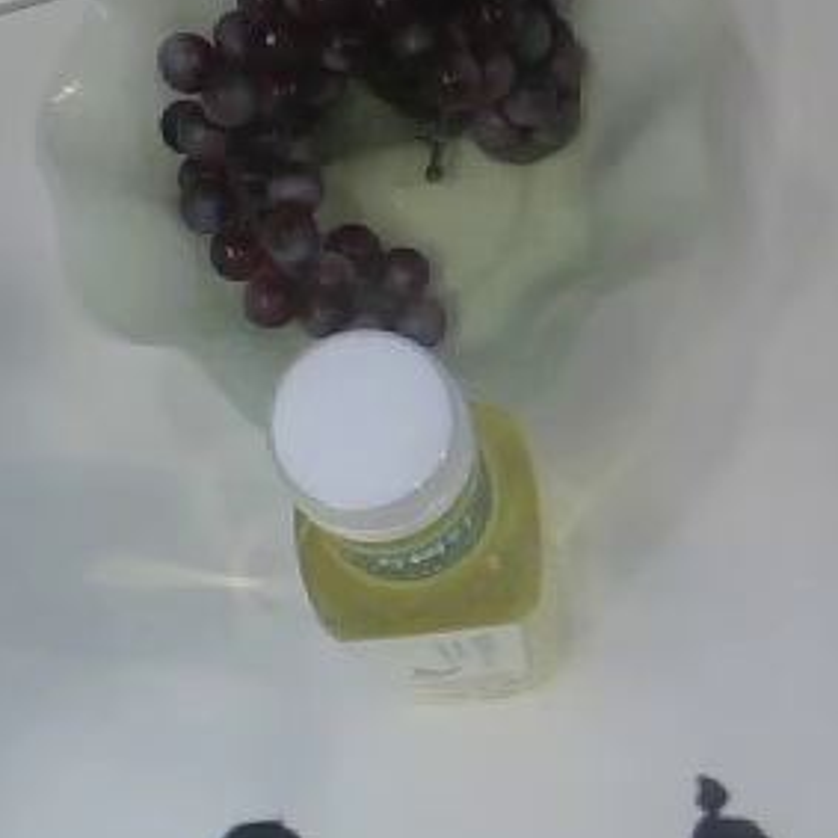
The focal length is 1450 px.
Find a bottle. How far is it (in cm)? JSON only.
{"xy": [413, 481], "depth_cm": 28.4}
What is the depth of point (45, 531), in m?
0.509
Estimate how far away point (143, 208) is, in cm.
49.7
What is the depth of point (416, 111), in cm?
49.3
